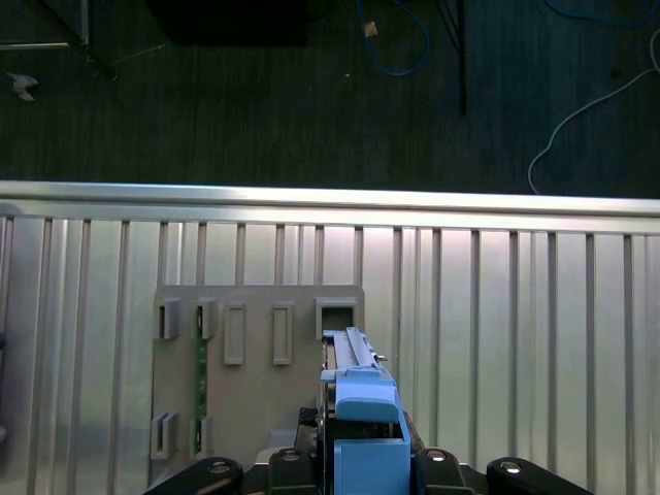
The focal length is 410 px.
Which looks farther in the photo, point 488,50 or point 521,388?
point 488,50

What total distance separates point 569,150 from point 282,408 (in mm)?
1267

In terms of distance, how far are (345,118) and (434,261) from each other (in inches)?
37.17

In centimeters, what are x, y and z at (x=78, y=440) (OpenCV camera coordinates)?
(-25.0, 18.7, 40.1)

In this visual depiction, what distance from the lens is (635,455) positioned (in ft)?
1.334

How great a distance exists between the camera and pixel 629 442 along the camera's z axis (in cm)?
40.7

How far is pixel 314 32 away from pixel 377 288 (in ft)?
3.710

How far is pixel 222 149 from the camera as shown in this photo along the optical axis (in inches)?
49.01

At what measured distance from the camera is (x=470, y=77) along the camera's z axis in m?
1.271

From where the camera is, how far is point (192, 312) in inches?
15.42

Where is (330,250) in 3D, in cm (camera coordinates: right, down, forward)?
(0.0, -0.3, 41.4)

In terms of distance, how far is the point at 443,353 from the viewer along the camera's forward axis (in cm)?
41.0

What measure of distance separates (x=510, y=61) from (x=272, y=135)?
787 mm

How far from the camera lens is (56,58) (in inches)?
49.58

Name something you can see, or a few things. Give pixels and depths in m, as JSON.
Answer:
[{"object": "disk", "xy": [360, 396], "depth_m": 0.115}]

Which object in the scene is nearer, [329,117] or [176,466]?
[176,466]

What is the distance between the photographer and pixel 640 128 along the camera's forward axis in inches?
49.96
